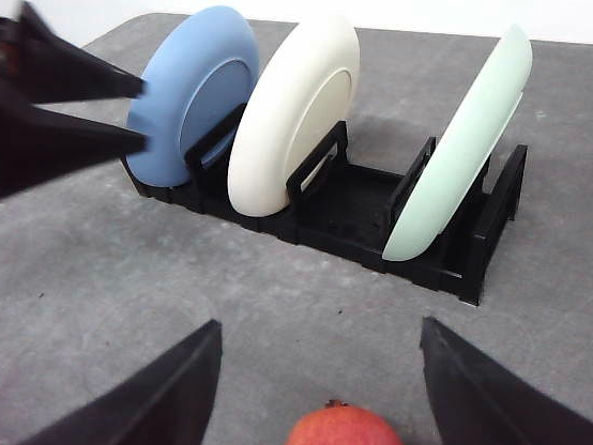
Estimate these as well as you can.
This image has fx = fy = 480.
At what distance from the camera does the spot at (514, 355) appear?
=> 34.9 cm.
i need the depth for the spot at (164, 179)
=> 49.0 cm.
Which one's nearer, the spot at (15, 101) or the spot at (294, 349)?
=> The spot at (15, 101).
